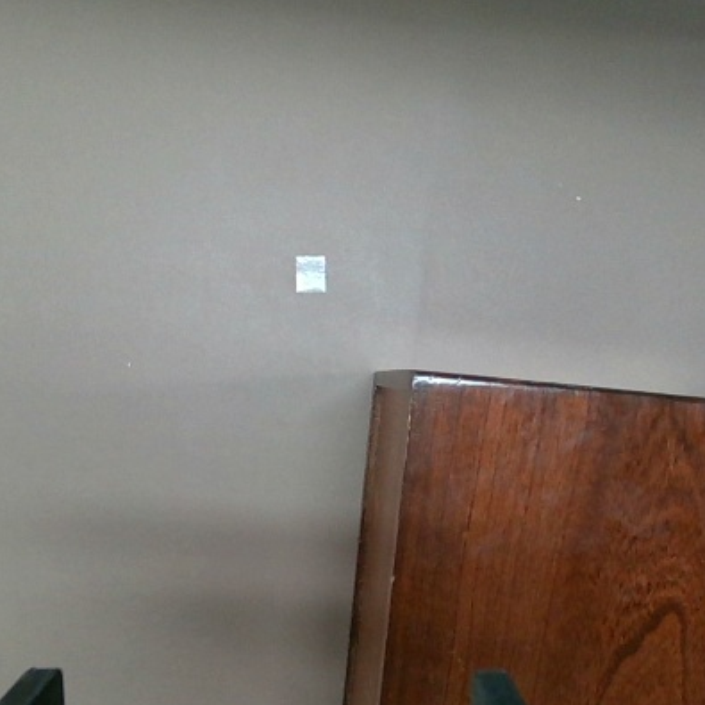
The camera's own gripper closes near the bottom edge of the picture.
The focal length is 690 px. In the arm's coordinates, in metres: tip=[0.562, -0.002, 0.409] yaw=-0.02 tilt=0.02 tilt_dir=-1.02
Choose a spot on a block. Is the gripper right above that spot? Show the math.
Block: pixel (634, 550)
Spot straight below the gripper: (296, 456)
Gap right in the picture ~ 0.187 m
Gap up in the picture ~ -0.027 m
Picture right, in the arm's axes = (cos(yaw), sin(yaw)) = (cos(-0.02), sin(-0.02)) = (1.000, -0.020)
Picture up, in the arm's axes = (-sin(yaw), cos(yaw)) = (0.020, 1.000)
Move = gap right * picture right + gap up * picture up = 0.187 * (1.000, -0.020) + (-0.027) * (0.020, 1.000) = (0.186, -0.031) m
Target = tip + move = (0.562, -0.002) + (0.186, -0.031) = (0.748, -0.033) m
Distance to move = sqrt(0.186**2 + (-0.031)**2) = 0.189 m
Lined up (within 0.02 m)? 0.189 >= 0.02, so no
